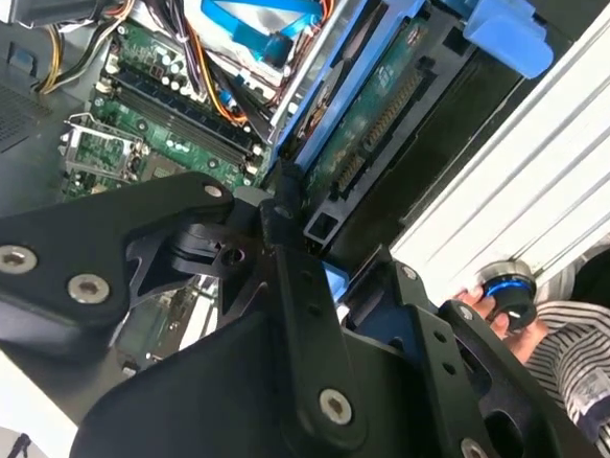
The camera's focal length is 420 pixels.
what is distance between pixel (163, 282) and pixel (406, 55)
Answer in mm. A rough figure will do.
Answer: 85 mm
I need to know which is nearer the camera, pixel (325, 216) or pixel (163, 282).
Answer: pixel (163, 282)
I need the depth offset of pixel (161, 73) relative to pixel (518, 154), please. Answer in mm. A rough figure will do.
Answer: -58 mm
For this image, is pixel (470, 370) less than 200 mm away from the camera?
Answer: yes
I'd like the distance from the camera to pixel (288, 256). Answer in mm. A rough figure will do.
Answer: 93 mm
